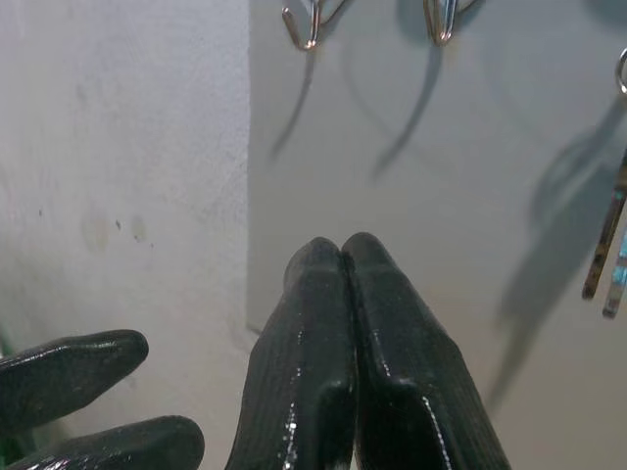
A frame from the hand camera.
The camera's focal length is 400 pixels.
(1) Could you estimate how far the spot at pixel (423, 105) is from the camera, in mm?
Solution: 151 mm
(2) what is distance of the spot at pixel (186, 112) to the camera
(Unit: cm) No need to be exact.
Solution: 27 cm
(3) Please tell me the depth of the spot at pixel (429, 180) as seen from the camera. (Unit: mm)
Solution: 154 mm
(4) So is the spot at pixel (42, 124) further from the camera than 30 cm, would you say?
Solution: Yes
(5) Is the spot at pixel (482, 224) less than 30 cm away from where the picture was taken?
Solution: Yes
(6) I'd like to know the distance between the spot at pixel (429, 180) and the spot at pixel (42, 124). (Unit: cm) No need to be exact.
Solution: 49 cm
